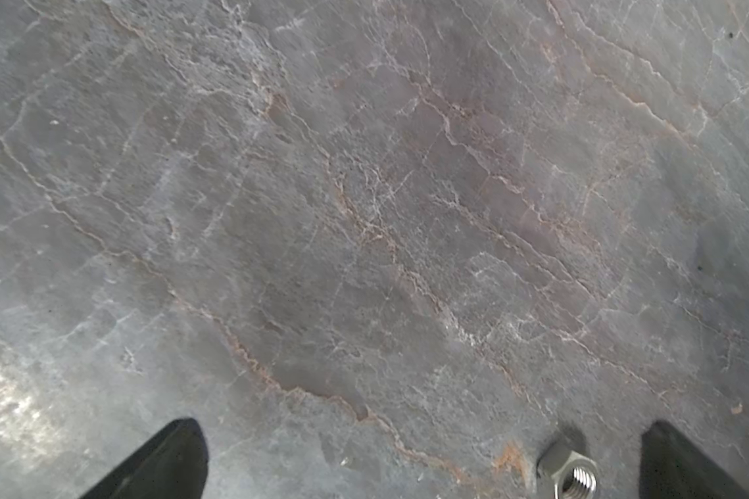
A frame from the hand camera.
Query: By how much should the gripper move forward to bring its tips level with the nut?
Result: 2.3 in
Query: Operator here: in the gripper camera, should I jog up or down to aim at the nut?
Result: Down
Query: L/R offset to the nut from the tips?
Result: Right: 2.6 in
